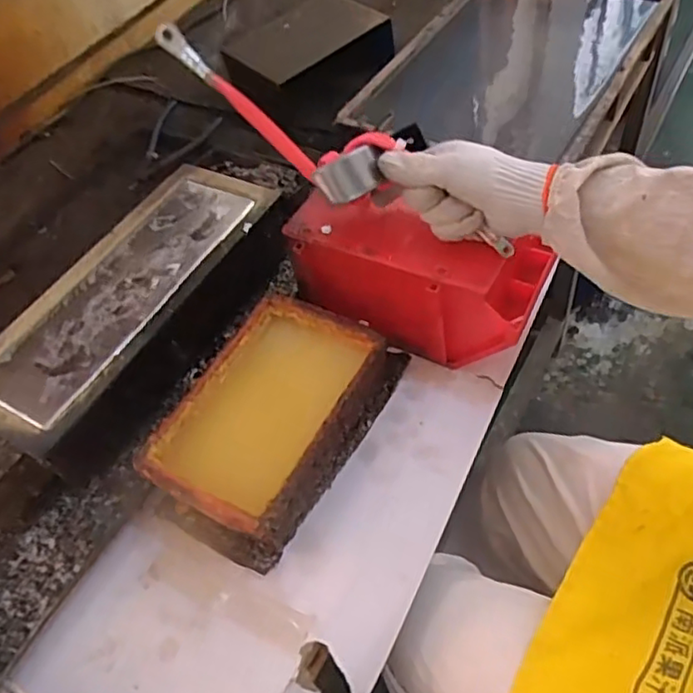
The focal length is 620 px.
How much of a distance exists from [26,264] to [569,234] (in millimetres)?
657

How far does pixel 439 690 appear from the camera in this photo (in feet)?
1.576

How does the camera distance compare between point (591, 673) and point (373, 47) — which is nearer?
point (591, 673)

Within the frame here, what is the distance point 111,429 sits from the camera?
1.831 feet

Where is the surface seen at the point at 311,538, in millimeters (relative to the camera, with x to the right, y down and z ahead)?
(-28, 156, 516)

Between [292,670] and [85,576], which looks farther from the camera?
[85,576]

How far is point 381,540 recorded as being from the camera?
1.664 feet

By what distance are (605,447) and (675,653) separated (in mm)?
199

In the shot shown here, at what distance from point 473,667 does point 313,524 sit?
164 mm

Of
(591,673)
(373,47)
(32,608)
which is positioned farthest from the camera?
(373,47)

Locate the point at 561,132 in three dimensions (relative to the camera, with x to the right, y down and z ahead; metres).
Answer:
(0.377, -0.374, 1.056)

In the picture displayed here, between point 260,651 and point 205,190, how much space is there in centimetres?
45.6

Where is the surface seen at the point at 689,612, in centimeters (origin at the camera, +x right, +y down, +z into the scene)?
(25.5, 19.8, 45.9)

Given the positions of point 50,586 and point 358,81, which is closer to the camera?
point 50,586

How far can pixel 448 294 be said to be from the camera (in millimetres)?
513

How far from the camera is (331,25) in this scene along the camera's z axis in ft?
2.954

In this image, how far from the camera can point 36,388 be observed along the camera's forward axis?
0.555 meters

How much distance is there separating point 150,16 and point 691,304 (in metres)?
1.028

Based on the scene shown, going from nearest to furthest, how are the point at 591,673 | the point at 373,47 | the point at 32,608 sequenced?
the point at 591,673
the point at 32,608
the point at 373,47

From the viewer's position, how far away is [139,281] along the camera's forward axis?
2.010 ft

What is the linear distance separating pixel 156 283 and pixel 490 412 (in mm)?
339

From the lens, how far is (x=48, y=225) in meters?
0.837

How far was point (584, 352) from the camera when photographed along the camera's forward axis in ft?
4.858
